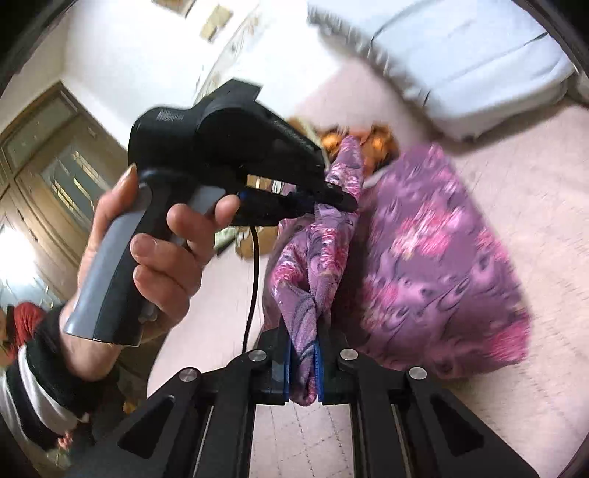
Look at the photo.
Is it point <173, 265> or point <195, 204> that's closer to the camera? Point <173, 265>.
Checking: how far is point <345, 84> from point <298, 389>? About 49.7 centimeters.
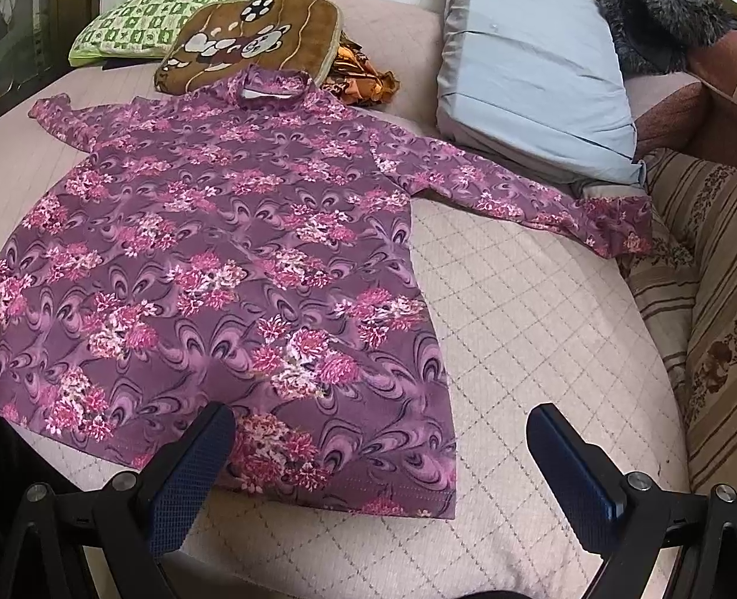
Is it point <129, 205> or point <448, 491> that's closer to the camera? Point <448, 491>.
Checking: how far is point <442, 510> from point <510, 51>? About 61.5 centimeters.
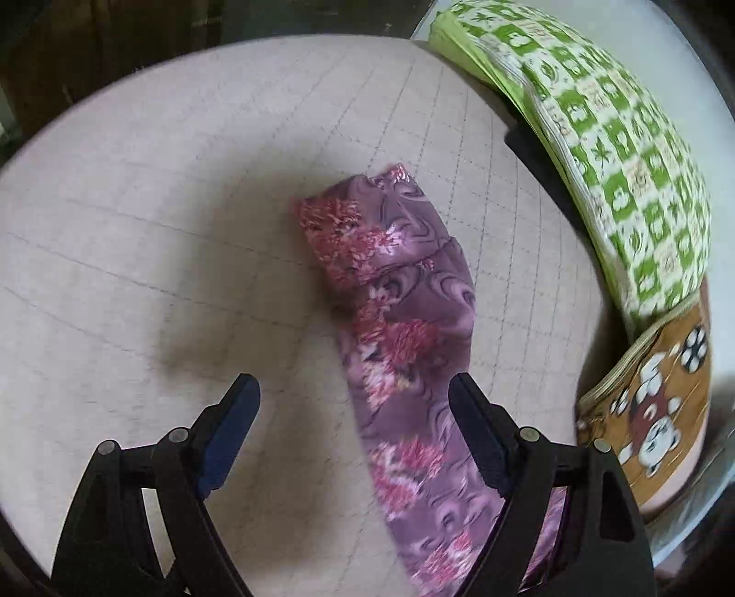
Is it point <504, 226> or point <176, 266> that's closer to the camera? Point <176, 266>.
Checking: how far is point <348, 447> from point <466, 207>? About 19.0 centimeters.
